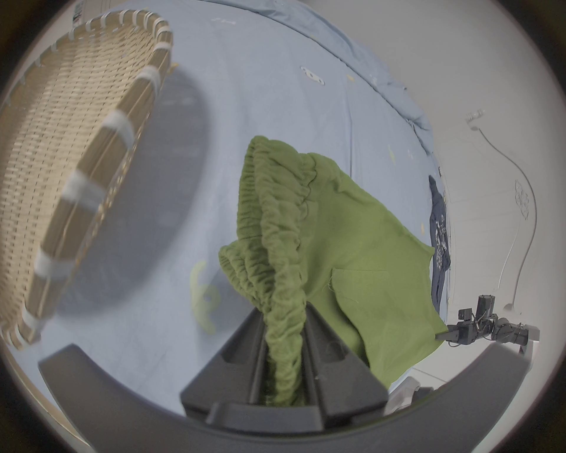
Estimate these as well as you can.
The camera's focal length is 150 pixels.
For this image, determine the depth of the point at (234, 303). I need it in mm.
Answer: 104 mm
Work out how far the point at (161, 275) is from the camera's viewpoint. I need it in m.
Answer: 0.084 m
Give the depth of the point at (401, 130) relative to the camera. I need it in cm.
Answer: 39.3 cm
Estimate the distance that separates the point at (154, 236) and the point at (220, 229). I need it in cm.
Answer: 4.8 cm
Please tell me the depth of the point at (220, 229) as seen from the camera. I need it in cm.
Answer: 10.7 cm
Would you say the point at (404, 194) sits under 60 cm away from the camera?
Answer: yes
